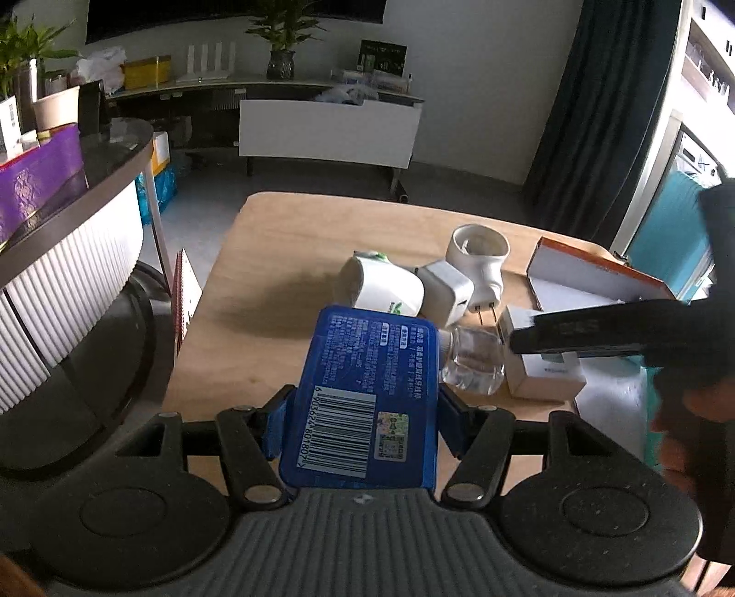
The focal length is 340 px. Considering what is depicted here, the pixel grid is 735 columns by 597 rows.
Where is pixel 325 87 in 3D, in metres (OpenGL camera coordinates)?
(-0.139, 0.771, -0.975)

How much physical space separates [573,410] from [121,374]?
71.9 centimetres

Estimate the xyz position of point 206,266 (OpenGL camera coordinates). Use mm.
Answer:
(-449, 136, -882)

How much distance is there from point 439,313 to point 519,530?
0.724ft

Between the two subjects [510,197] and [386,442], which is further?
[510,197]

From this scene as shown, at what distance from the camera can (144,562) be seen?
0.036m

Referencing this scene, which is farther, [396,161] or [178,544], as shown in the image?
[396,161]

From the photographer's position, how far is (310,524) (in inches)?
2.05

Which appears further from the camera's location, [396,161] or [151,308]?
[396,161]

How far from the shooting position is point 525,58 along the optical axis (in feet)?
3.700

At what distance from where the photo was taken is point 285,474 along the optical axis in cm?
11.1

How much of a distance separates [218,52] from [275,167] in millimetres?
616

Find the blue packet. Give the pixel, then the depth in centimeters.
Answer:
(362,399), 13.2 centimeters

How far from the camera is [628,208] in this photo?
1017mm

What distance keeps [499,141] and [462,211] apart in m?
0.504

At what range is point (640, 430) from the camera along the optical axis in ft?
0.699

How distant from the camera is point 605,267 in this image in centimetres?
33.3

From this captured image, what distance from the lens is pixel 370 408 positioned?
13.0 centimetres
